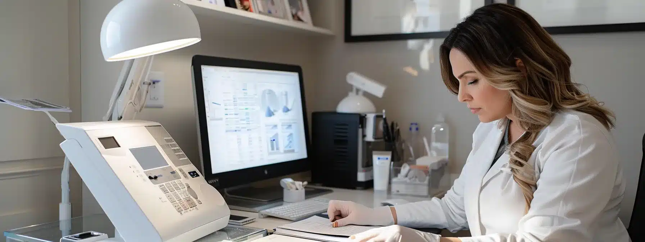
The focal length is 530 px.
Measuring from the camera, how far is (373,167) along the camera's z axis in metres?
2.05

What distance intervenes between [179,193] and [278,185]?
88cm

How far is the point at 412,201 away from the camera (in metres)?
1.82

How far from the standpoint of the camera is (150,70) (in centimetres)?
162

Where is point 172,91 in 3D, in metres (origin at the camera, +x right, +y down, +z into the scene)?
(-0.49, -0.10, 1.74)

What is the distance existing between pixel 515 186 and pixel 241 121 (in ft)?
2.87

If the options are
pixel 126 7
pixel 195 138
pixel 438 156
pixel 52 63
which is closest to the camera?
pixel 126 7

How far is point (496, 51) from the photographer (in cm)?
120

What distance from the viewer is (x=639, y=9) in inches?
73.5

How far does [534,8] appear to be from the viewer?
205cm

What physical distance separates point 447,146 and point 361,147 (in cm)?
38

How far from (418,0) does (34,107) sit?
157 cm

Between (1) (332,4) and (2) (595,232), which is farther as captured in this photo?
(1) (332,4)

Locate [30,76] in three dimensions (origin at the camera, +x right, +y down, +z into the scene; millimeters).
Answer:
(-815, -125, 1476)

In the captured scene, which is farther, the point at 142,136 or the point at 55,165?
the point at 55,165

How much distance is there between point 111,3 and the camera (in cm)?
154

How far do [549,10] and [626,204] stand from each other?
77cm

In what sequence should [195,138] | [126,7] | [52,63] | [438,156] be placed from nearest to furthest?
[126,7] → [52,63] → [195,138] → [438,156]

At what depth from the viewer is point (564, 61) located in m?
1.24

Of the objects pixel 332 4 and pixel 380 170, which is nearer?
pixel 380 170

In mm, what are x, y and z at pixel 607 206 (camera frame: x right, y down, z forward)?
(664, 200, 1234)

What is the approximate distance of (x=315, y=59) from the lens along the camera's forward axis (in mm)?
2510

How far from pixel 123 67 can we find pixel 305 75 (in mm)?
1153
